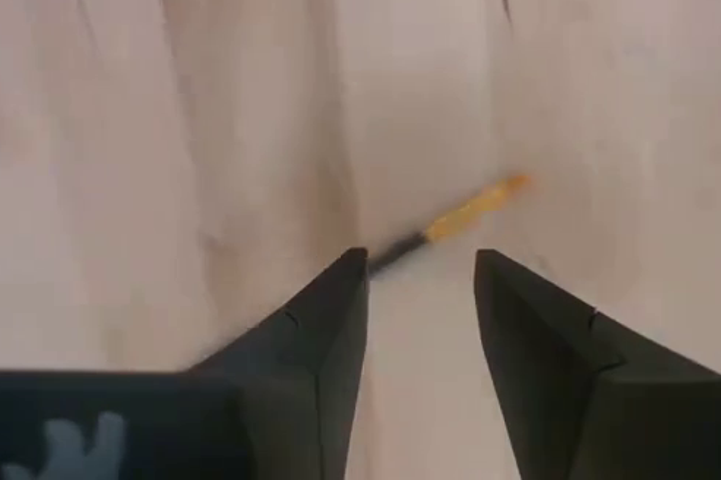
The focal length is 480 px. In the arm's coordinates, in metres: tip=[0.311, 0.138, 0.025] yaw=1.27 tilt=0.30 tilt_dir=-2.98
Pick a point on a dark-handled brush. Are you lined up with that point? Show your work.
Dark-handled brush: at (464, 217)
Going straight down, the gripper lands at: (434, 269)
Gap right in the image ≈ 0.009 m
Gap up in the image ≈ 0.015 m
Image right, in the arm's axes = (cos(yaw), sin(yaw)) = (cos(1.27), sin(1.27)) = (0.296, 0.955)
Image up, in the arm's axes = (-sin(yaw), cos(yaw)) = (-0.955, 0.296)
Move = gap right * image right + gap up * image up = 0.009 * (0.296, 0.955) + 0.015 * (-0.955, 0.296) = (-0.012, 0.013) m
Goal = tip + move = (0.311, 0.138) + (-0.012, 0.013) = (0.299, 0.151) m
Distance to move = sqrt((-0.012)^2 + 0.013^2) = 0.018 m
Lined up (within 0.02 m)? 0.018 < 0.02, so yes
